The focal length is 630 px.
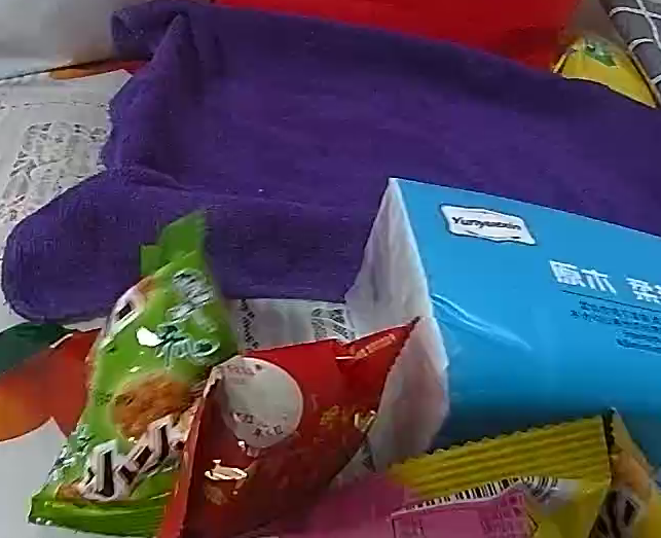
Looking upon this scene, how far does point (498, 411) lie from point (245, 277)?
105mm

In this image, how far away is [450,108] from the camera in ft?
1.225

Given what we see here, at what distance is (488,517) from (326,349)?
49 millimetres

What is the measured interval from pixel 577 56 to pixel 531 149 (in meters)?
0.118

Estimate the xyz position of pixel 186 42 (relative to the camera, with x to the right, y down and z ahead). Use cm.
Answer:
(-7.6, -12.3, 31.5)

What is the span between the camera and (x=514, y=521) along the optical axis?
9.9 cm

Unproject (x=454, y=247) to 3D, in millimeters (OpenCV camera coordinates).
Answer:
(32, -6, 165)

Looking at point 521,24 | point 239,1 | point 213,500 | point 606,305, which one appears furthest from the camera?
point 521,24

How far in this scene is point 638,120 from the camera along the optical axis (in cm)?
39.4

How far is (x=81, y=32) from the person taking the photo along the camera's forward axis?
322 mm

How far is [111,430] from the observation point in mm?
129

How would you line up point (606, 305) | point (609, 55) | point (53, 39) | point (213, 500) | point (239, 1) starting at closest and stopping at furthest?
point (213, 500) < point (606, 305) < point (53, 39) < point (239, 1) < point (609, 55)

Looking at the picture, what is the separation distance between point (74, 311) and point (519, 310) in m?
0.134

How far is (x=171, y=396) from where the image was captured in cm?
12.9

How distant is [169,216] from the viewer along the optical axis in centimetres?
19.1

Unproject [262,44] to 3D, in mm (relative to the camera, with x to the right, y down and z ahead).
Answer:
(-41, -133, 354)

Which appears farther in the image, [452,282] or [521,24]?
[521,24]

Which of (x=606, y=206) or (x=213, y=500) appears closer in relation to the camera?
(x=213, y=500)

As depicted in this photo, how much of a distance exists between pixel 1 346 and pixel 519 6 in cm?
34.7

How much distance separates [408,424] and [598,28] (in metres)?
0.443

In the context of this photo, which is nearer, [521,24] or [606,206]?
[606,206]

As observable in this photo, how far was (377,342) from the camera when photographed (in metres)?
0.138

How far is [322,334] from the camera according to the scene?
0.695ft
